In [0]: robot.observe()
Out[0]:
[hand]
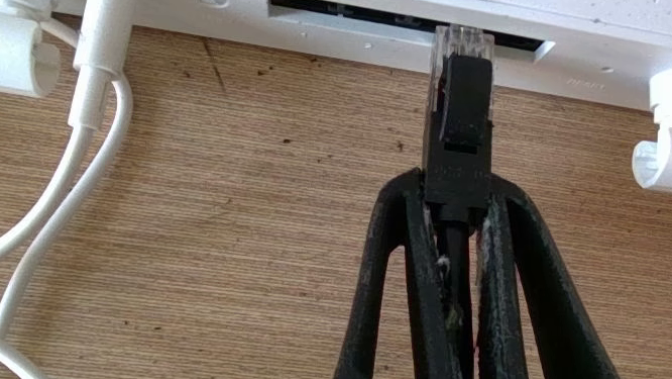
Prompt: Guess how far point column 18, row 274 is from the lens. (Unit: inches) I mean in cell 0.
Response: 5.5 inches

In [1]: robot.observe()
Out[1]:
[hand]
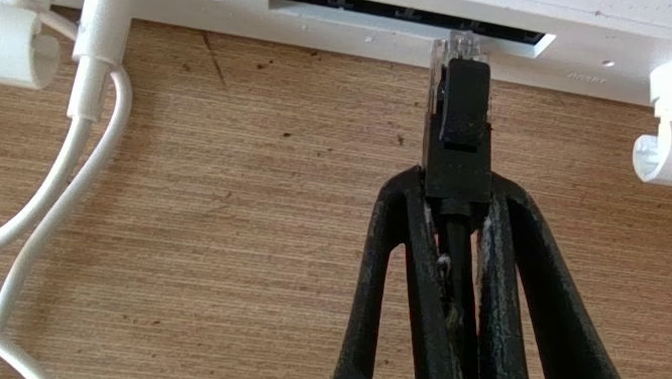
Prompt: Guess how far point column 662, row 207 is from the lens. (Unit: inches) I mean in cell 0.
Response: 6.3 inches

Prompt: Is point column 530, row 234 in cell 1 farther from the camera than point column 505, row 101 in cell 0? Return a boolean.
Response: false

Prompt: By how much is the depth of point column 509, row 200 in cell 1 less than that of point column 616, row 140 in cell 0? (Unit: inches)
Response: 1.9 inches

